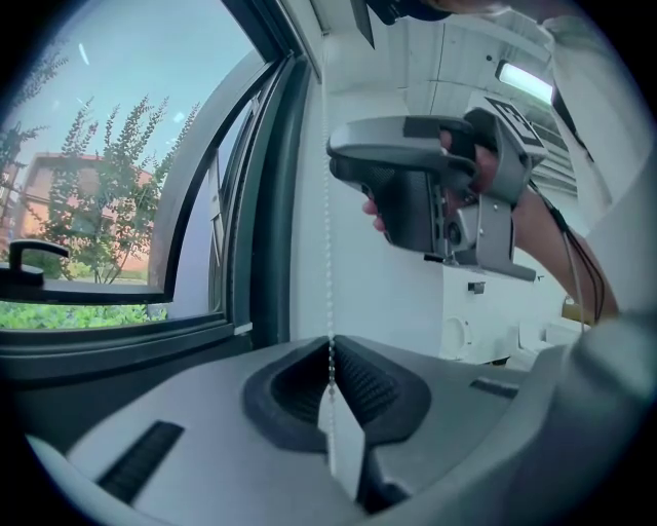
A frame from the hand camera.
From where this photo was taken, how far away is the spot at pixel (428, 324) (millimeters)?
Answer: About 183mm
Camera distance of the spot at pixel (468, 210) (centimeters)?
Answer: About 8cm
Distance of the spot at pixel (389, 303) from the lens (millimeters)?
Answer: About 202mm
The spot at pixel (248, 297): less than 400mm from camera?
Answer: Yes
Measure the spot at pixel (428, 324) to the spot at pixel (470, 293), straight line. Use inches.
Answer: About 74in
